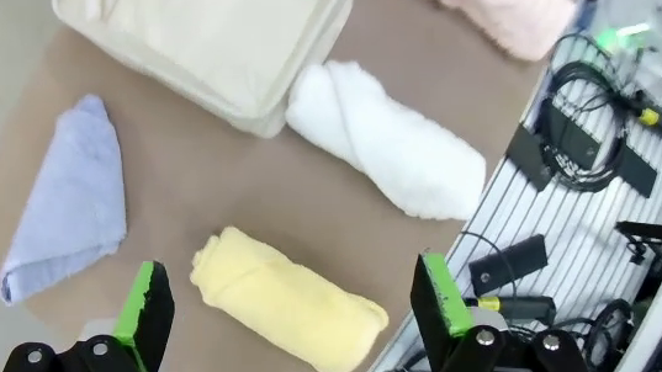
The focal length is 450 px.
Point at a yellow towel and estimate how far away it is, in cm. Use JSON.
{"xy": [281, 308], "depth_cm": 47.1}
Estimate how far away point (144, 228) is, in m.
0.54
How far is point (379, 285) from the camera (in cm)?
53.8
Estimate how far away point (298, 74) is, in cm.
48.4
